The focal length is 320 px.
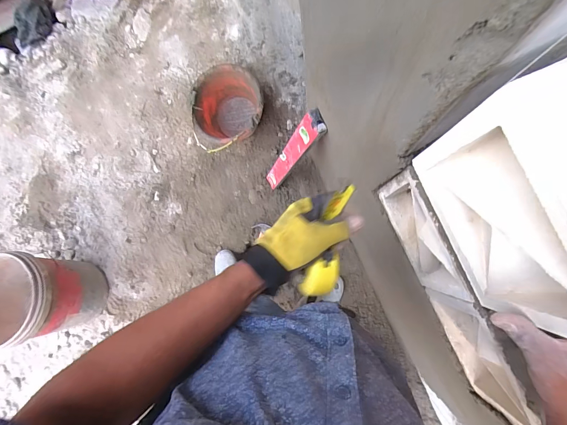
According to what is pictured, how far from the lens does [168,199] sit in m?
1.398

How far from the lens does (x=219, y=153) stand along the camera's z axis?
1.388 metres

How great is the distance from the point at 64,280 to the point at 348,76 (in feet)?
4.030

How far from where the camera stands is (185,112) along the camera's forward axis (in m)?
1.396

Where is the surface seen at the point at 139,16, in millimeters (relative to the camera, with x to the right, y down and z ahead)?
(-681, -928, 1529)

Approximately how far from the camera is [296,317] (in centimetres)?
40.1

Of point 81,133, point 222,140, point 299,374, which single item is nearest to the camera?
point 299,374

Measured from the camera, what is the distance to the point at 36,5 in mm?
1532

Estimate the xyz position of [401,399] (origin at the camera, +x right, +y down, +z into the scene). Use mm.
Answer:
(113, 179, 303)

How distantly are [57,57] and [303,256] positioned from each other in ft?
5.852

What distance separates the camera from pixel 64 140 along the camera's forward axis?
148.6 centimetres

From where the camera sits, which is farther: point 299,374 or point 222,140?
point 222,140

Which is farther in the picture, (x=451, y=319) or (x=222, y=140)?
(x=222, y=140)

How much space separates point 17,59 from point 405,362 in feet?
7.277

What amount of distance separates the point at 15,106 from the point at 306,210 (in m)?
1.791

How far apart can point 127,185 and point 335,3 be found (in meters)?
1.297

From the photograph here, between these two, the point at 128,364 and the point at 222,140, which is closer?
the point at 128,364

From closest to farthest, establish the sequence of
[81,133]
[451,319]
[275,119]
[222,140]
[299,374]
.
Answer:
[299,374] < [451,319] < [222,140] < [275,119] < [81,133]

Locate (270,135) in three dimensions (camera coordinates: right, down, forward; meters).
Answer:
(-0.051, -0.325, 1.346)

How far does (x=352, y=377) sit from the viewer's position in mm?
280

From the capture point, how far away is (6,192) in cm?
150.6

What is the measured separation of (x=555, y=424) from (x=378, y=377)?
0.163 meters

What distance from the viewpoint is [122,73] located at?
4.955 feet
